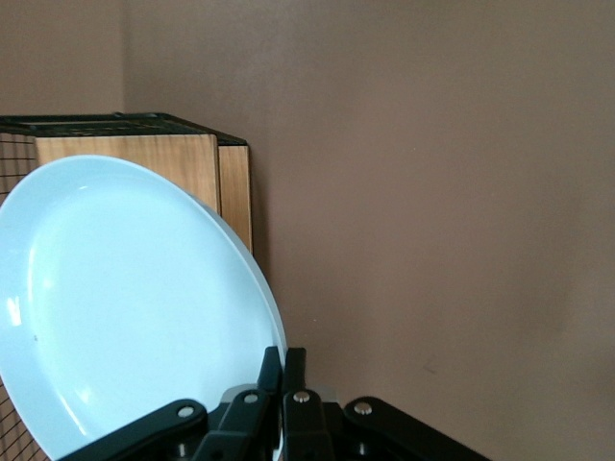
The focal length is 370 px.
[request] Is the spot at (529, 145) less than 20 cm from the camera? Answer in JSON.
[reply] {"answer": false}
